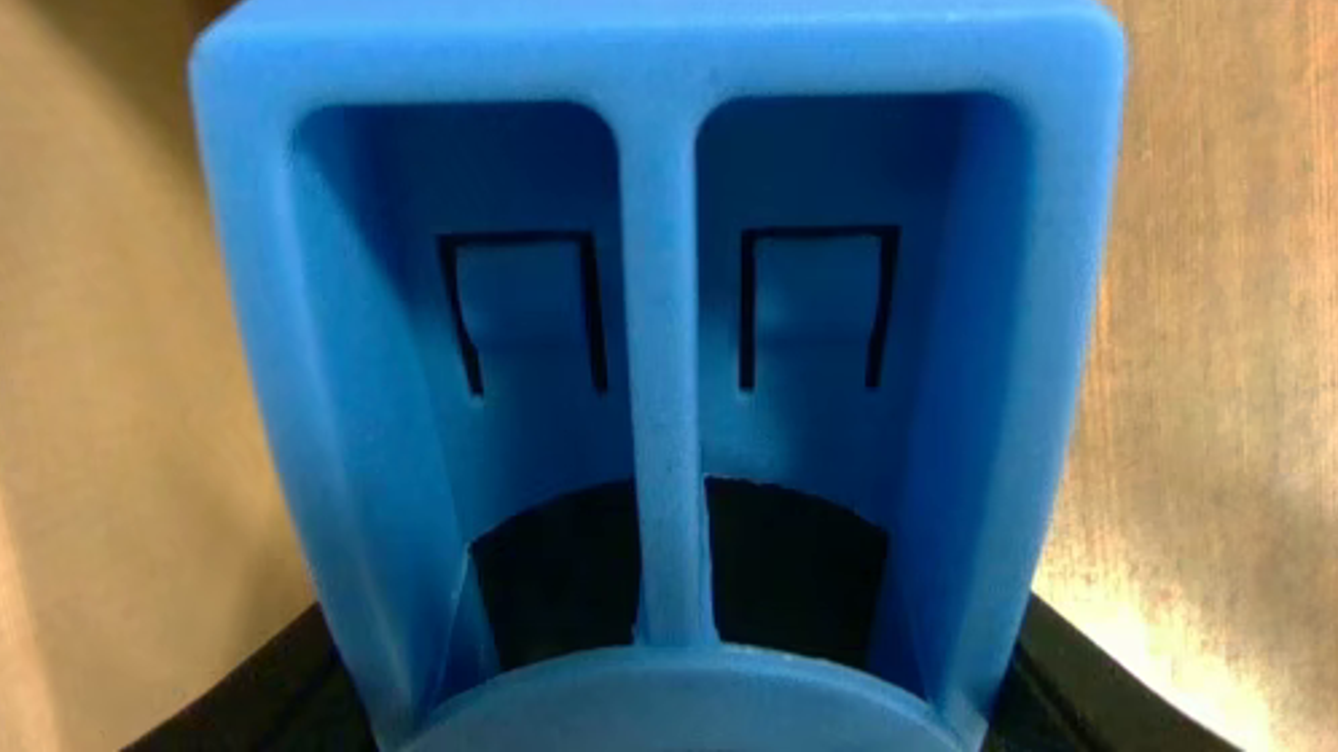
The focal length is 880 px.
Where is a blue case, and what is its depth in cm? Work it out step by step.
Position in the image: (662, 197)
Edges: (245, 345), (1084, 345)
Size in pixels = 1084 - 245 = 839 px
Physical size ≈ 5.3 cm
Depth = focal length · physical size / size in pixels = 880 · 5.3 / 839 = 5.6 cm
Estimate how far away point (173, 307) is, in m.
0.16
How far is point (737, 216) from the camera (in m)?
0.06
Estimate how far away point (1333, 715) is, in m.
0.27
